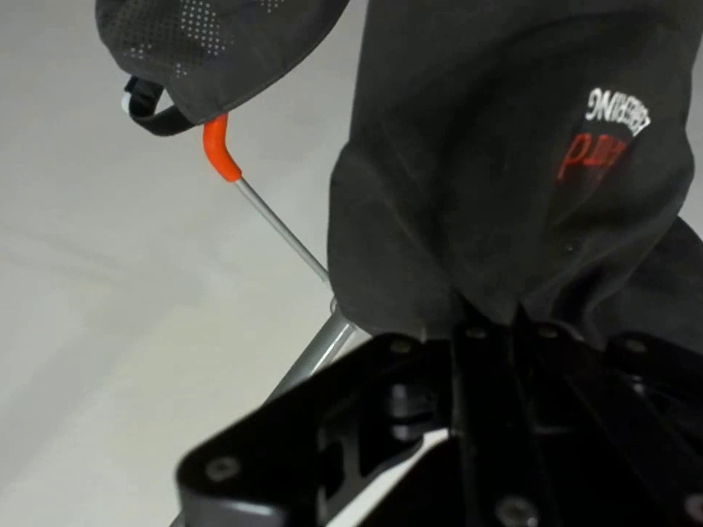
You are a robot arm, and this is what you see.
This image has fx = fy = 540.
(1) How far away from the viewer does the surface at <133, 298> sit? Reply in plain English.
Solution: About 74.0cm from the camera.
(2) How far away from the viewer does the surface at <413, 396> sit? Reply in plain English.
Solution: About 12.1cm from the camera.
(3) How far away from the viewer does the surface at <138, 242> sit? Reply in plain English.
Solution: About 78.5cm from the camera.
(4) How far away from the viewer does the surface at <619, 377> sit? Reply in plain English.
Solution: About 9.9cm from the camera.
